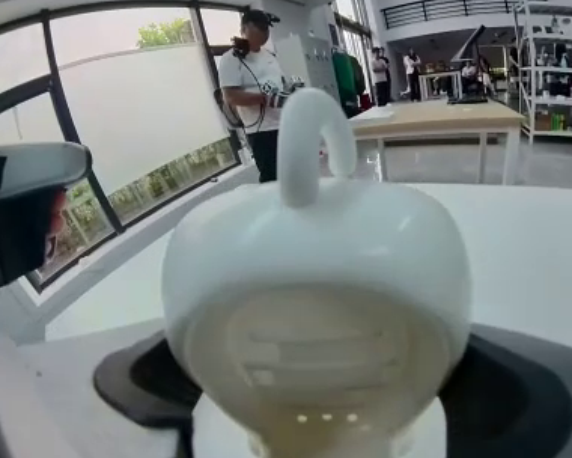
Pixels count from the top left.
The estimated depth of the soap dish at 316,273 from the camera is 8 cm.
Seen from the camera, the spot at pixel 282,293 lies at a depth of 9 cm.
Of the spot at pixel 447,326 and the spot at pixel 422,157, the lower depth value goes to the spot at pixel 447,326.
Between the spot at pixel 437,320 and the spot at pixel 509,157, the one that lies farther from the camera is the spot at pixel 509,157.
